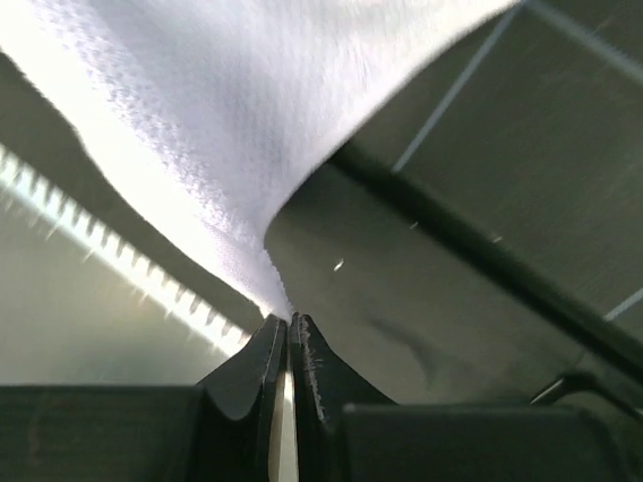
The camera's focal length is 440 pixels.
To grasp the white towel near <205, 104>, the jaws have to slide left.
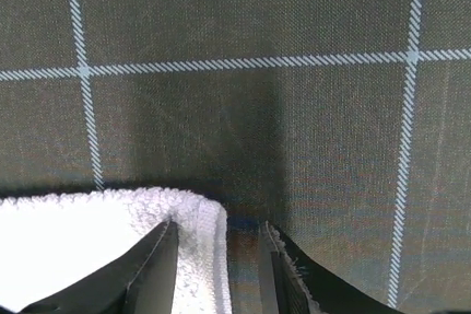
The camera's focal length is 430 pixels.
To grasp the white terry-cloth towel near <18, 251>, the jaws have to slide left.
